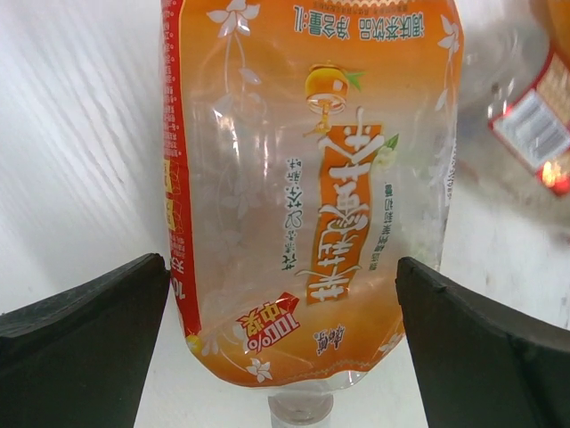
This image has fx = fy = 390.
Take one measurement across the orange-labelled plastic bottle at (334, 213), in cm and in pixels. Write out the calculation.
Real size ≈ 10.2 cm
Endpoints: (166, 213), (446, 213)
Size in the image = 446 - 166 = 280 px
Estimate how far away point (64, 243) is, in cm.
18.2
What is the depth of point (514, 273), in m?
0.237
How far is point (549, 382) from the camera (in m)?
0.059
